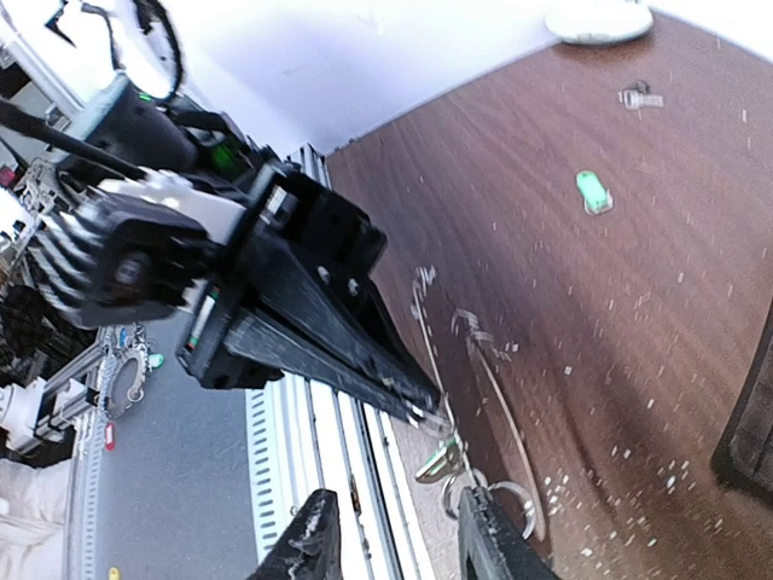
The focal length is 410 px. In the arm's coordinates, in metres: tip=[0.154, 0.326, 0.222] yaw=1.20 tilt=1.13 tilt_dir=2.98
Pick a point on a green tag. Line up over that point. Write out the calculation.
Green tag: pixel (597, 196)
Where the gripper would land: (521, 536)
Error right in the image ≈ 0.138 m
Error up in the image ≈ 0.291 m
Image right, in the arm's axes = (cos(yaw), sin(yaw)) = (cos(1.20), sin(1.20)) = (0.362, 0.932)
Image up, in the arm's axes = (-sin(yaw), cos(yaw)) = (-0.932, 0.362)
Move = error right × image right + error up × image up = 0.138 × (0.362, 0.932) + 0.291 × (-0.932, 0.362) = (-0.221, 0.234) m
New position = tip + move = (0.154, 0.326) + (-0.221, 0.234) = (-0.067, 0.560) m
Length of the move = √((-0.221)² + 0.234²) = 0.322 m
Lined up already (within 0.02 m)? 0.322 ≥ 0.02, so no
